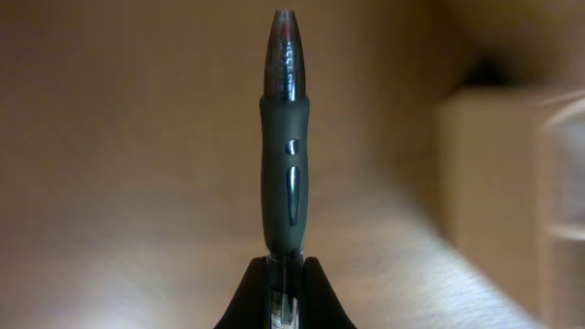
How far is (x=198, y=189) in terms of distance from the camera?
0.239m

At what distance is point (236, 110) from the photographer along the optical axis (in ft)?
0.750

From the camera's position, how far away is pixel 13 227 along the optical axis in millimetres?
235

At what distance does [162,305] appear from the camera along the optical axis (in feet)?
0.845

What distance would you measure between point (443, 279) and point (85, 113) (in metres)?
0.315

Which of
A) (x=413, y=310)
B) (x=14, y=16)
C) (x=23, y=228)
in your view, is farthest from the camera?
(x=413, y=310)

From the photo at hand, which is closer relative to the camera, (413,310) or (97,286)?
(97,286)

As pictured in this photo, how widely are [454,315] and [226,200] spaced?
8.95 inches

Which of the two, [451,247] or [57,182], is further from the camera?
[451,247]

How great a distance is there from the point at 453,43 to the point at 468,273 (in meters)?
0.192

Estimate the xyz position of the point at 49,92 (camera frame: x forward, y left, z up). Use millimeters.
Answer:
(217, 171, 51)

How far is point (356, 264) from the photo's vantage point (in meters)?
0.262

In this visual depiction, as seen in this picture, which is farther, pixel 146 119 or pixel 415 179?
pixel 415 179

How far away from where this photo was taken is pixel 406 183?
0.819ft

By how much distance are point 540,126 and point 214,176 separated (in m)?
0.202

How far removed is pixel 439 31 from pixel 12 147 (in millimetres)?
321

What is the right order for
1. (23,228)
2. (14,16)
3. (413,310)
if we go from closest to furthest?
(14,16), (23,228), (413,310)

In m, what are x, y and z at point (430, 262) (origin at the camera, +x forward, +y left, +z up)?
(0.267, -0.117, -0.084)

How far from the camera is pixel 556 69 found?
238 millimetres

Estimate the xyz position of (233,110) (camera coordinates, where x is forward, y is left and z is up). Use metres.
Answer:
(0.228, 0.043, 0.039)

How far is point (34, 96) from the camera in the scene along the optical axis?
217mm

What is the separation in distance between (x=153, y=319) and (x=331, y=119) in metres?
0.220

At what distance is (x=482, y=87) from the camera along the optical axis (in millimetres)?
237
